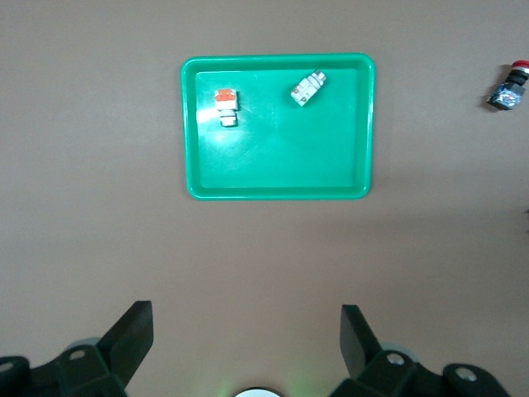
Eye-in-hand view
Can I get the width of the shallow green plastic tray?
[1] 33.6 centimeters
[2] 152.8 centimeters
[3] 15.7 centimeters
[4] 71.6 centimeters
1

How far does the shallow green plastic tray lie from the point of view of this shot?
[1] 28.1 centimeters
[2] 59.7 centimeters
2

